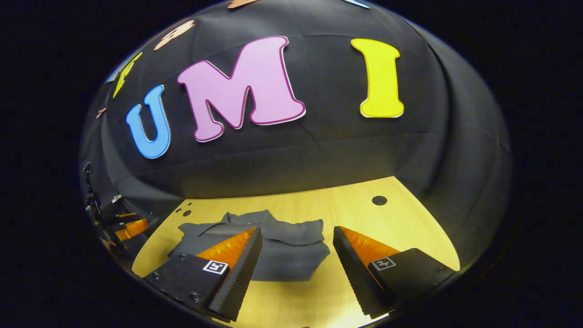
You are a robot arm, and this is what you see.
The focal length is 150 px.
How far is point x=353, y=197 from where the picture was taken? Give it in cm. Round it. 47 centimeters
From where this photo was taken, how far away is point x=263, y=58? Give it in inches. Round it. 11 inches
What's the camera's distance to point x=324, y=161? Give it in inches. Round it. 19 inches
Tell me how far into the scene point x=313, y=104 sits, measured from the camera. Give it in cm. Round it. 35 centimeters
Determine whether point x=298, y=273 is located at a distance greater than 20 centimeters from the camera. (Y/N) Y
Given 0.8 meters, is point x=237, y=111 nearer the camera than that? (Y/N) Y
